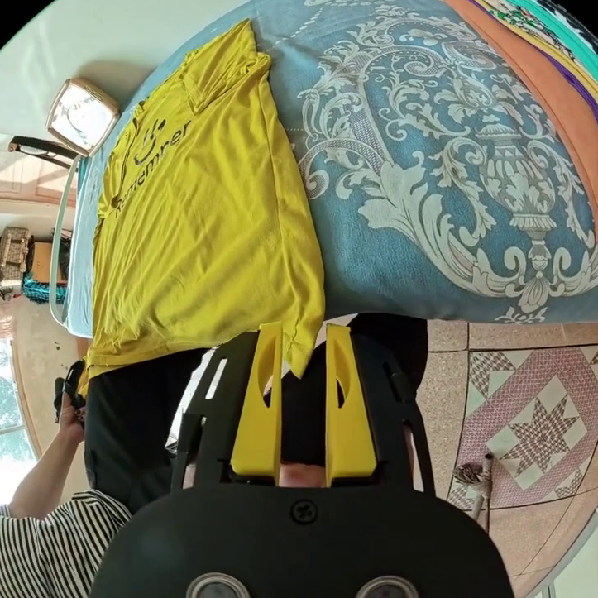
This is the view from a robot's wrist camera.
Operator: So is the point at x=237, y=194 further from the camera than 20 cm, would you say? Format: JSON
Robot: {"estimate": true}
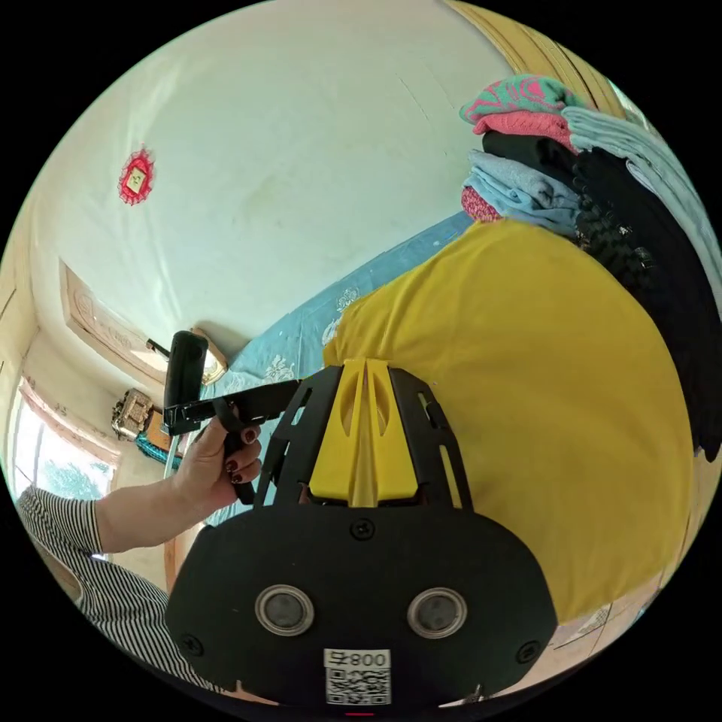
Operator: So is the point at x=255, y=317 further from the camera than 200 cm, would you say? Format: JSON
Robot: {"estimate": false}
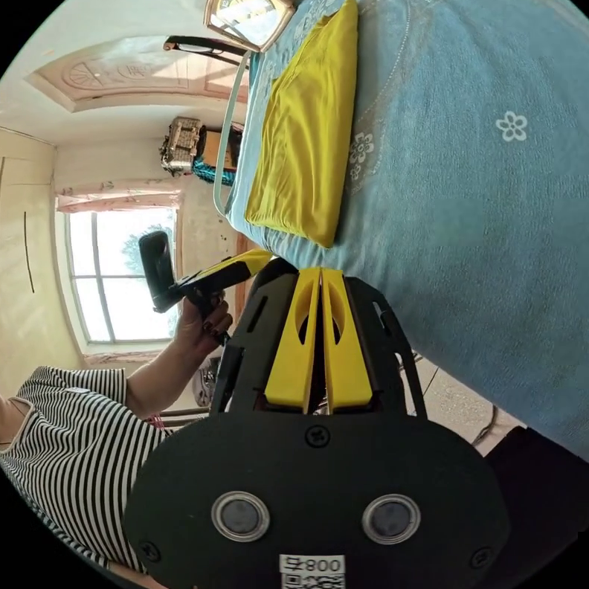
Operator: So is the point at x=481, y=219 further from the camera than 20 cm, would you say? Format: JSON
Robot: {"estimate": false}
